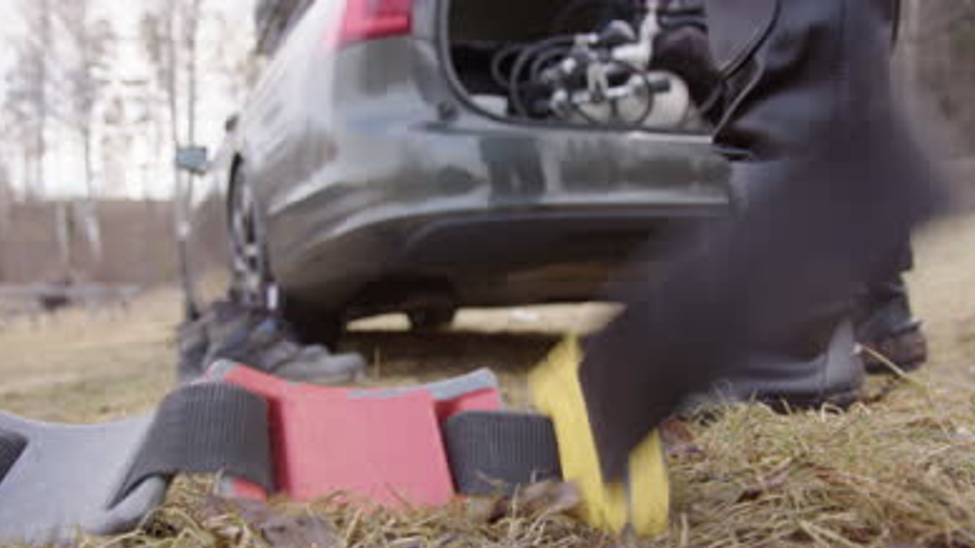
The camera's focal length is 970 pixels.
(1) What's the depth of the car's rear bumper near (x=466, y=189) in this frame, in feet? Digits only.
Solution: 7.1
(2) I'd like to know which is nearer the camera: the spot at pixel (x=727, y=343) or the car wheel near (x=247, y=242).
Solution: spot at pixel (x=727, y=343)
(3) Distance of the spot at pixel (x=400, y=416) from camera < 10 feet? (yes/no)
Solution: Yes.
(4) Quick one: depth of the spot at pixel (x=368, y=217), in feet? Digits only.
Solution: 7.4
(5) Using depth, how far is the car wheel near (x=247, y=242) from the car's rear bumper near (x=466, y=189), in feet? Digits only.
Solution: 4.9
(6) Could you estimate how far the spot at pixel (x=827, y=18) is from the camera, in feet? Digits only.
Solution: 3.6
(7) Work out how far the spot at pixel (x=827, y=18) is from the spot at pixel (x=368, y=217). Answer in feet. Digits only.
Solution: 4.3
